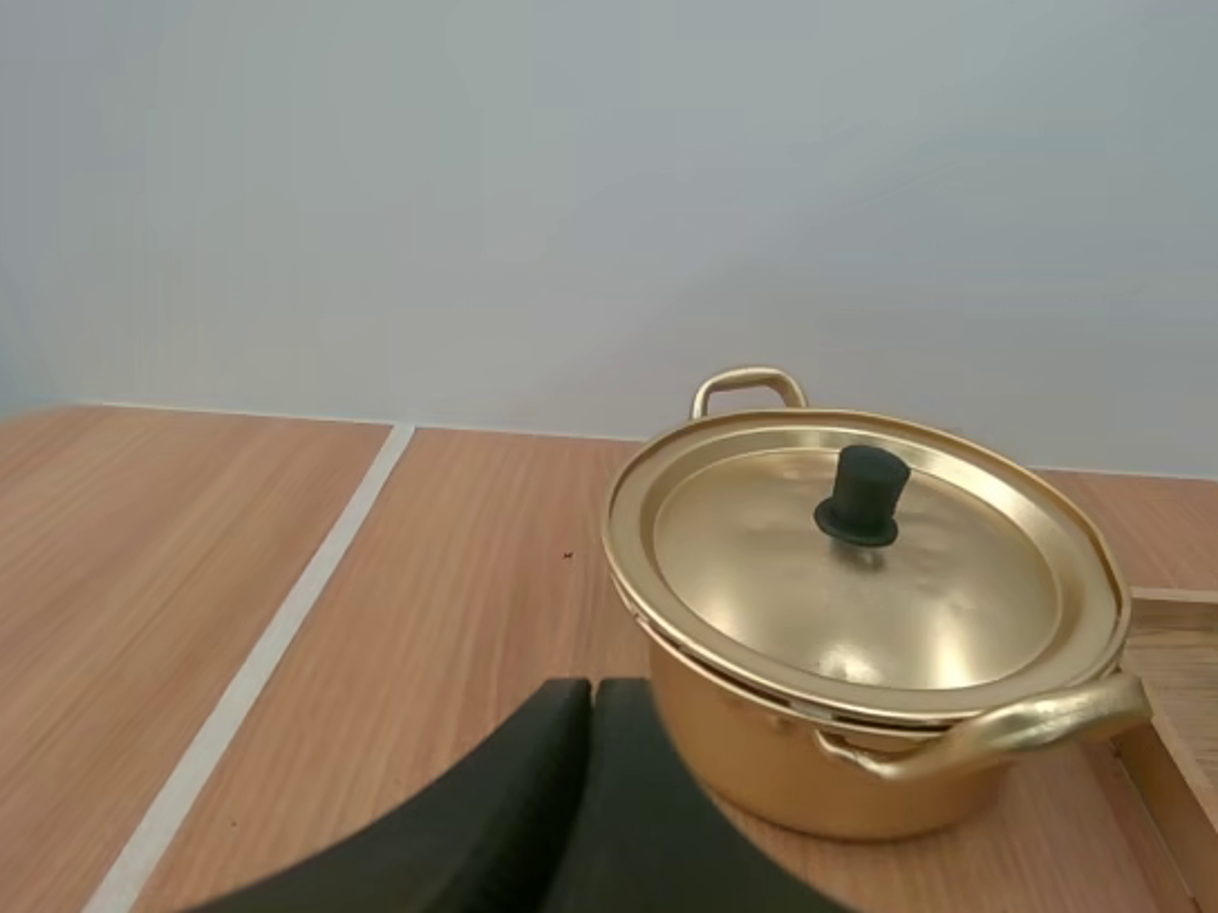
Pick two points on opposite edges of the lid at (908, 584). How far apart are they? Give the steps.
Real size ~ 16.5 cm
Edges: (619, 478), (1113, 660)
Size in pixels = sqrt((1113 - 619)**2 + (660 - 478)**2) = 526 px
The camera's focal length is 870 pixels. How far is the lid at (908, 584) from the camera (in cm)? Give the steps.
Depth = focal length * real size / size in pixels = 870 * 16.5 / 526 = 27.3 cm
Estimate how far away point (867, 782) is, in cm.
24.2
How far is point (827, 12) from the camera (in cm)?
38.1
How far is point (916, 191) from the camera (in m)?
0.42
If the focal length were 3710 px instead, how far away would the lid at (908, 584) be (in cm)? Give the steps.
Depth = focal length * real size / size in pixels = 3710 * 16.5 / 526 = 116.4 cm
